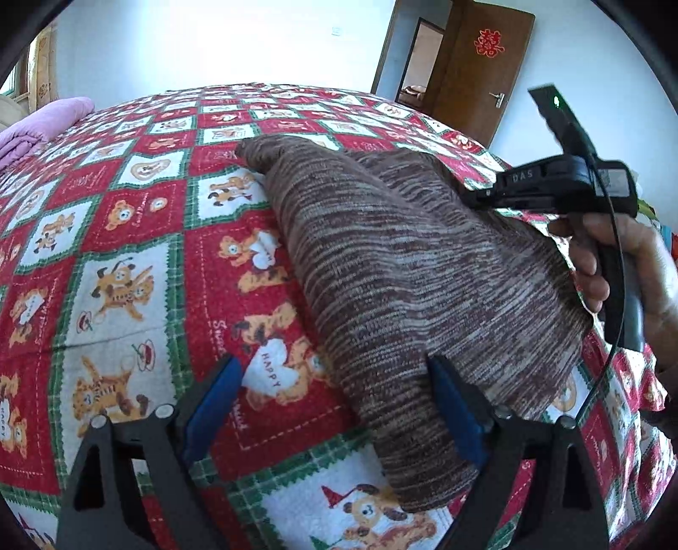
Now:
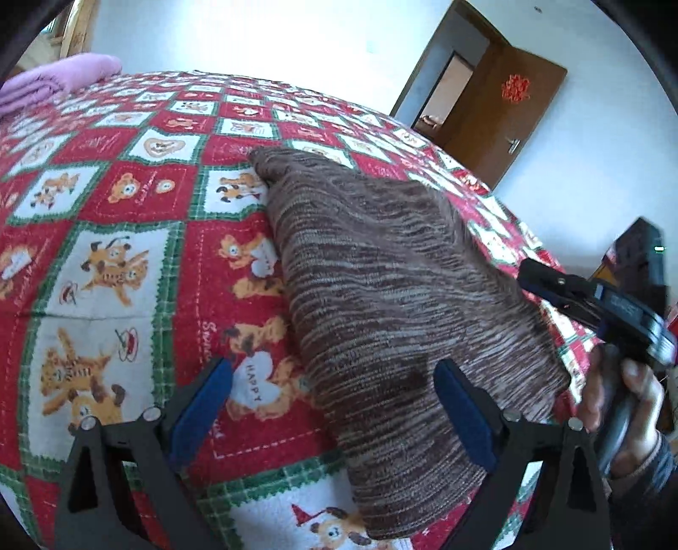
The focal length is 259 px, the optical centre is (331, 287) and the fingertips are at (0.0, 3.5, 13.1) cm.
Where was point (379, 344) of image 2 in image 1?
[398, 314]
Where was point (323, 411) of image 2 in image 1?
[342, 386]
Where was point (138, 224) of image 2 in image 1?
[138, 244]
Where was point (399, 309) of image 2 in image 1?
[412, 275]
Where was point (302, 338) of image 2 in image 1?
[320, 314]
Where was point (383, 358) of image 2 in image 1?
[402, 329]
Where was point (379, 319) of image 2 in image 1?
[395, 287]
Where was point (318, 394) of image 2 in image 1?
[337, 369]
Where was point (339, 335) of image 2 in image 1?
[356, 306]
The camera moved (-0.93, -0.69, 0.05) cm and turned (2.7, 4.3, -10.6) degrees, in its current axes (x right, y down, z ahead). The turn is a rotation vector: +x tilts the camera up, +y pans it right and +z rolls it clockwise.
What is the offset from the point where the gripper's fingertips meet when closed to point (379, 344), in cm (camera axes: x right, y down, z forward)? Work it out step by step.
In image 1: (398, 314)
Lens distortion: small
With the camera's turn undone = (398, 314) rotated by (-2.7, -4.3, 10.6) degrees = (371, 336)
Parallax in x = 371 - 379 = -8 px, too small to triangulate
Estimated depth ≈ 12.2 cm
Right of the camera = (x - centre x) · depth / focal length = (379 - 331) · 12.2 / 259 = 2.3 cm
Down from the camera = (y - centre y) · depth / focal length = (344 - 287) · 12.2 / 259 = 2.7 cm
From the fingertips = (right, down, depth) - fingertips = (2.3, 2.7, 12.2) - (0.0, 3.5, 13.1) = (2.3, -0.8, -0.9) cm
Would the fingertips close on that exact spot? maybe
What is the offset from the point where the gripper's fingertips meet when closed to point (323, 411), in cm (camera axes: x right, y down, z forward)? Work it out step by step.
In image 1: (342, 386)
Lens distortion: small
With the camera's turn undone = (342, 386) rotated by (-2.7, -4.3, 10.6) degrees = (303, 399)
Parallax in x = 303 - 323 = -20 px
Pixels from centre = 303 - 331 = -28 px
Depth = (focal length · move right - pixels from centre · move ahead) / parallax = (259 · (-0.93) - (-28) · 0.05) / (-20) = (-240.87 - (-1.4)) / (-20) = -239.47 / (-20) = 12.0 cm
Right of the camera ≈ -0.4 cm
Down from the camera ≈ 6.3 cm
From the fingertips = (right, down, depth) - fingertips = (-0.4, 6.3, 12.0) - (0.0, 3.5, 13.1) = (-0.4, 2.8, -1.1) cm
Would the fingertips close on that exact spot? no
